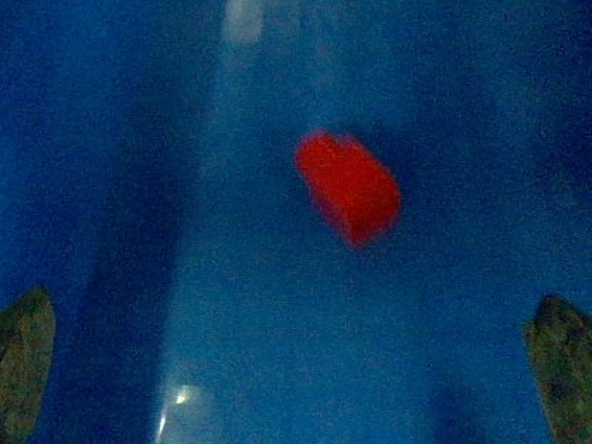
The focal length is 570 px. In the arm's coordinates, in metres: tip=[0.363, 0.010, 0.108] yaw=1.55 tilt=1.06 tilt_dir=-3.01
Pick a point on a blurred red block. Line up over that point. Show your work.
Blurred red block: pixel (347, 185)
Where the gripper would land: (365, 423)
Offset right in the image ~ 0.003 m
Offset up in the image ~ 0.109 m
Image right, in the arm's axes = (cos(yaw), sin(yaw)) = (cos(1.55), sin(1.55)) = (0.021, 1.000)
Image up, in the arm's axes = (-sin(yaw), cos(yaw)) = (-1.000, 0.021)
Move = offset right * image right + offset up * image up = 0.003 * (0.021, 1.000) + 0.109 * (-1.000, 0.021) = (-0.109, 0.005) m
Goal = tip + move = (0.363, 0.010) + (-0.109, 0.005) = (0.254, 0.015) m
Distance to move = sqrt((-0.109)**2 + 0.005**2) = 0.109 m
Lined up to begin with (within 0.02 m)? 0.109 >= 0.02, so no
